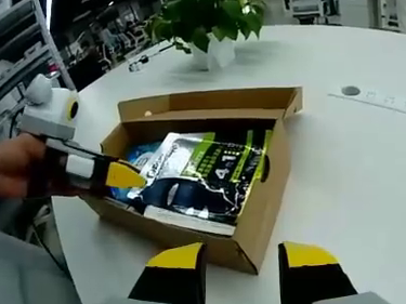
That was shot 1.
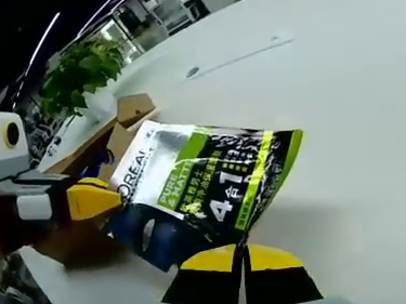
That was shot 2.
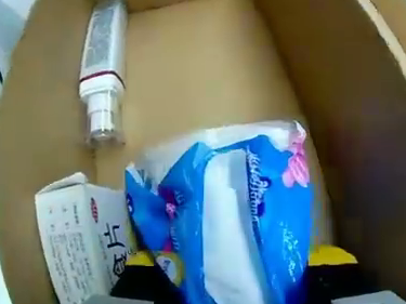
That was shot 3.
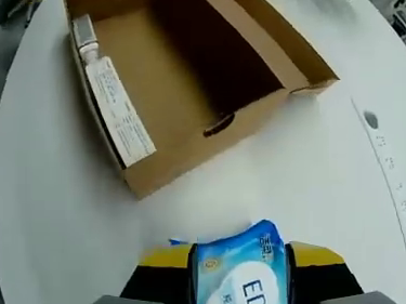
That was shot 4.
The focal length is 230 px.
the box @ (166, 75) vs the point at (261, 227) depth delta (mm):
87
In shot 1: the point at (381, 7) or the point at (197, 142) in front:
point at (197, 142)
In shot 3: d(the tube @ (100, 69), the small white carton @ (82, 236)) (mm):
102
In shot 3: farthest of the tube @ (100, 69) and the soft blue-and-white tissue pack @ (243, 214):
tube
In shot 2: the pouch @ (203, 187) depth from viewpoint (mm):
159
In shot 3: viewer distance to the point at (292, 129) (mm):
99
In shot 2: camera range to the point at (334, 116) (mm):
223
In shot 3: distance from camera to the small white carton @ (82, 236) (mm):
71
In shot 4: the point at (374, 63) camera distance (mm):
410
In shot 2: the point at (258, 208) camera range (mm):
134
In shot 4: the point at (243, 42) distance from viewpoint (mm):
206
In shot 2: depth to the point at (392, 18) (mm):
248
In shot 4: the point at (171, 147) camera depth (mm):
148
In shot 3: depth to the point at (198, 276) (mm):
70
